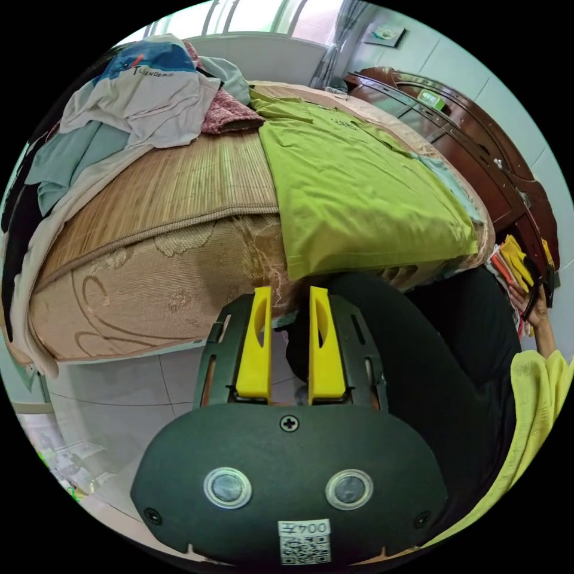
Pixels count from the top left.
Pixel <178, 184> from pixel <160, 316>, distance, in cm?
Looks like 20.7 centimeters.
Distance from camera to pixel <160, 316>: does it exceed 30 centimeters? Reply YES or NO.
NO
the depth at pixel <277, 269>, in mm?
228 millimeters, roughly.
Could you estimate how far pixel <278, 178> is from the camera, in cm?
It's about 22.6 centimeters away.
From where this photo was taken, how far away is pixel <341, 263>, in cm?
I'd estimate 25.5 centimeters.
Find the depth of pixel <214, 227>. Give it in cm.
About 18.4 centimeters from the camera.
